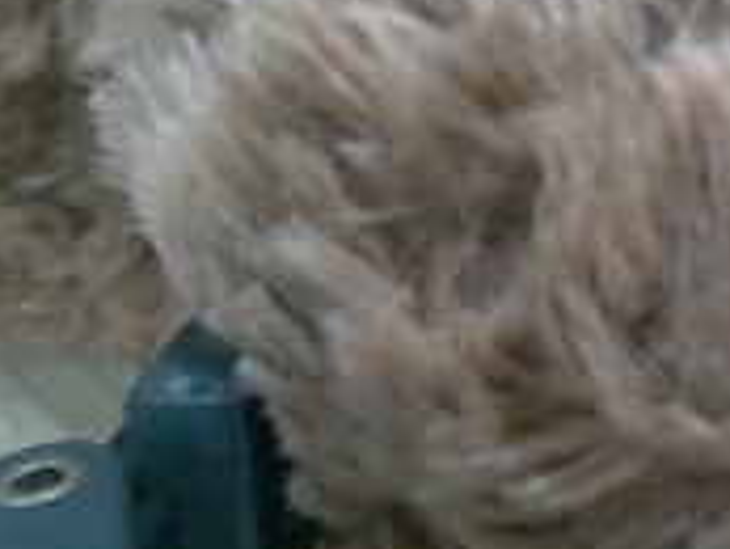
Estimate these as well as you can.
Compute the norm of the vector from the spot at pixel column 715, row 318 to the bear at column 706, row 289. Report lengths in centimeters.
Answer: 0.2 cm
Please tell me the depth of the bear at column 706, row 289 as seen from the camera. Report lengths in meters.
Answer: 0.061 m
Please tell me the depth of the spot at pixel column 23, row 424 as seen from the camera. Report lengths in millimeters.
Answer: 150 mm
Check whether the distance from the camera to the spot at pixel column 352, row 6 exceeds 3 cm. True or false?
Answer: true
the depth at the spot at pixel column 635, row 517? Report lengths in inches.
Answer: 2.5 in
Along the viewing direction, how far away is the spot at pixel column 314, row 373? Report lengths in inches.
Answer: 2.9 in
